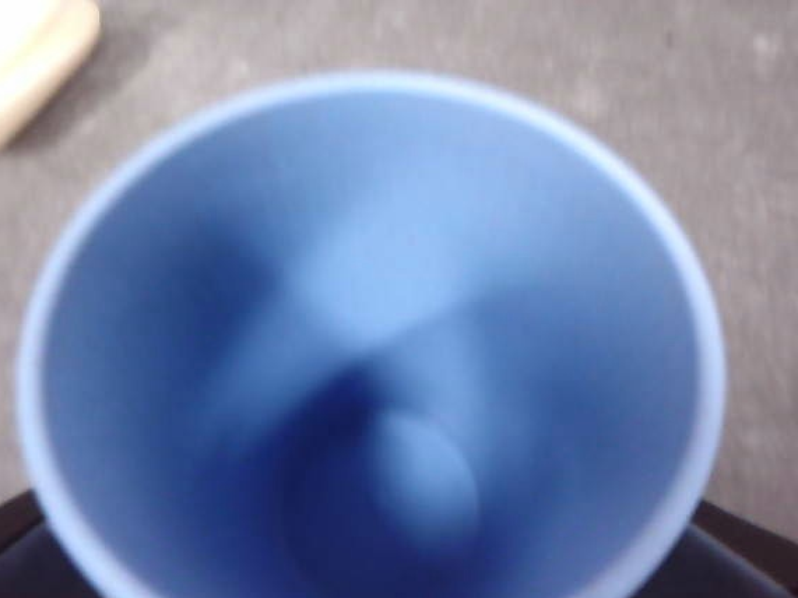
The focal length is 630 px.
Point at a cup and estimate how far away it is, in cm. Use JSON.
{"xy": [373, 345], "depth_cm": 13.2}
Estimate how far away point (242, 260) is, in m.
0.104
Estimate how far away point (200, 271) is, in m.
0.099
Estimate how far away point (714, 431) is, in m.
0.066
